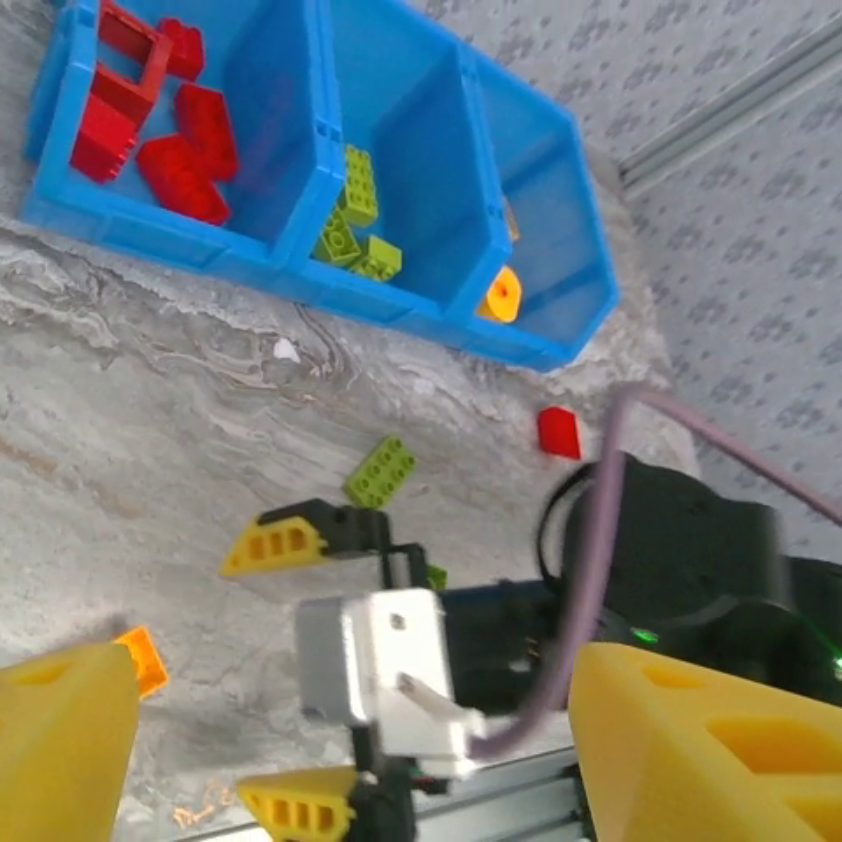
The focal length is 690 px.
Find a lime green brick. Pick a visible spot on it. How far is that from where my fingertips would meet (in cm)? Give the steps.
Where the fingertips would meet: at (353, 681), depth ≈ 9.3 cm
Lime green brick: at (383, 472), depth ≈ 49.9 cm
Forward = object depth − fingertip depth = 49.9 − 9.3 = 40.6 cm
Right of the fingertips ≈ 2.7 cm
Down from the fingertips ≈ 0.1 cm
Total distance = √(forward² + right² + down²) = √(40.6² + 2.7² + 0.1²) = 40.7 cm
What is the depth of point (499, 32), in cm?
77.8
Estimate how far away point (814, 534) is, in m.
0.78
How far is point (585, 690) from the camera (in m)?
0.09
